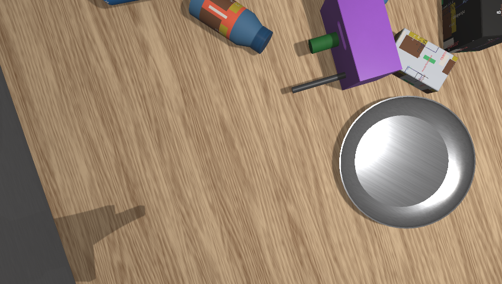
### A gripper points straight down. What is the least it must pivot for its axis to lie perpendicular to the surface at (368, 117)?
Approx. 26 deg.

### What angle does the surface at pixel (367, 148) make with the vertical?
Approx. 90 deg.

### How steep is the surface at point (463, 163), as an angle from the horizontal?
Approx. 29 deg.

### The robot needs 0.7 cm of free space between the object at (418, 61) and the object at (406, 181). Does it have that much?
Yes.

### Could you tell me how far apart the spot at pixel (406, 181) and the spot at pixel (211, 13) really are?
Approx. 31.7 cm.

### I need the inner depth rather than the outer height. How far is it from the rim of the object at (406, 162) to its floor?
Approx. 1.4 cm.

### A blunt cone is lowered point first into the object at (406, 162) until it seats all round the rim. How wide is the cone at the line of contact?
Approx. 16.0 cm.

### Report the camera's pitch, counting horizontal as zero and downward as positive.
Approx. 87 deg.

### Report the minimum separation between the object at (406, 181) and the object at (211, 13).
Approx. 14.2 cm.

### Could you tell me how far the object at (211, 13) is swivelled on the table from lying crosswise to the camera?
Approx. 33 deg.

